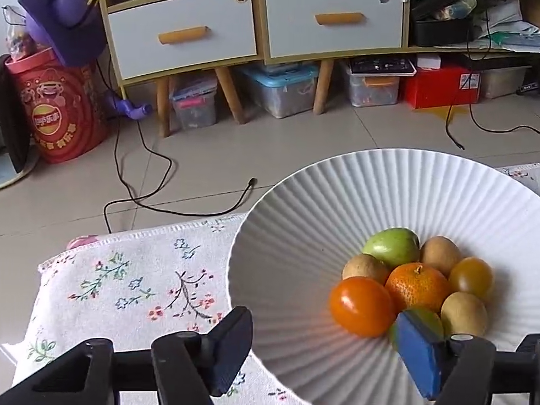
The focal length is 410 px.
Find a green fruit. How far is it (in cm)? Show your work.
Location: (396, 247)
Endpoints: (370, 255), (418, 240)
Size in the image = √((418 − 370)² + (255 − 240)²) = 50 px
Real size ≈ 3.0 cm
Depth = focal length × real size / size in the image = 410 × 3.0 / 50 = 24.6 cm
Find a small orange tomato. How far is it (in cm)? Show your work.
Location: (359, 302)
Endpoints: (347, 329), (378, 282)
Size in the image = √((378 − 347)² + (329 − 282)²) = 56 px
Real size ≈ 2.9 cm
Depth = focal length × real size / size in the image = 410 × 2.9 / 56 = 21.2 cm
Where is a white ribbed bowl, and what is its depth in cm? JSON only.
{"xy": [295, 242], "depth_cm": 25.0}
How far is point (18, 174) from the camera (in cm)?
95.0
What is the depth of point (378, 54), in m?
1.098
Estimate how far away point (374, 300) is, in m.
0.202
